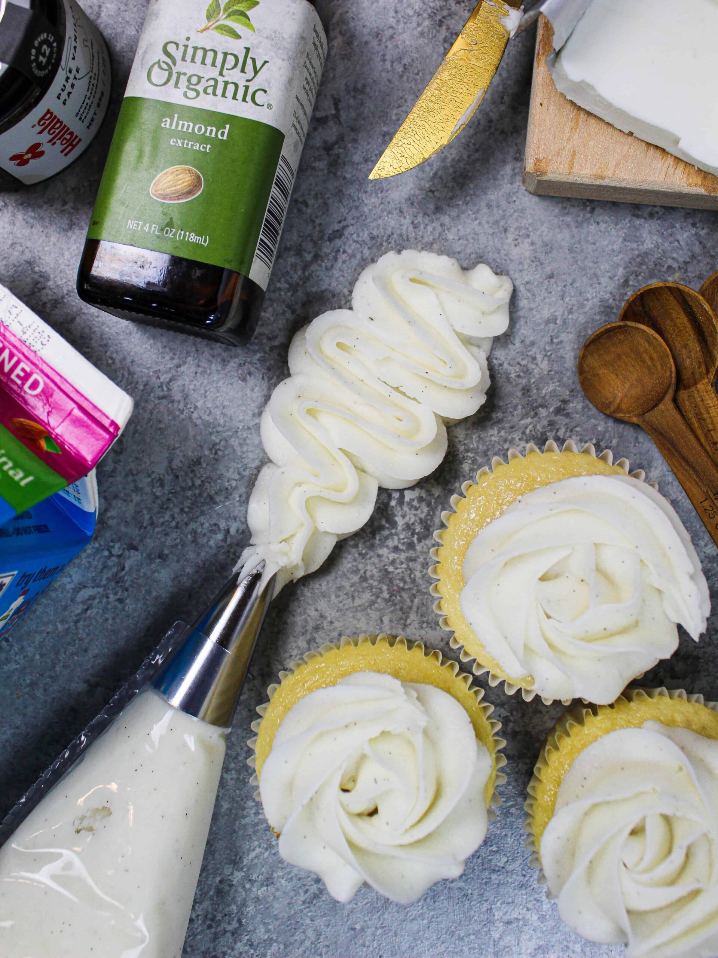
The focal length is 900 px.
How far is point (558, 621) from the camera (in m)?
0.22
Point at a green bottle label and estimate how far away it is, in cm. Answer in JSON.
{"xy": [187, 183], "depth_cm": 22.2}
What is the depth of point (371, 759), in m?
0.22
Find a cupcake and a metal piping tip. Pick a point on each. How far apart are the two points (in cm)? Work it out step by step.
Cupcake: at (566, 575), depth ≈ 22.4 cm
Metal piping tip: at (217, 652), depth ≈ 24.3 cm
Difference across the image ≈ 9.2 cm
Depth difference = 24.3 − 22.4 = 1.9 cm
Straight-line distance = √(difference across the image² + depth difference²) = √(9.2² + 1.9²) = 9.4 cm
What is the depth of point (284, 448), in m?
0.25
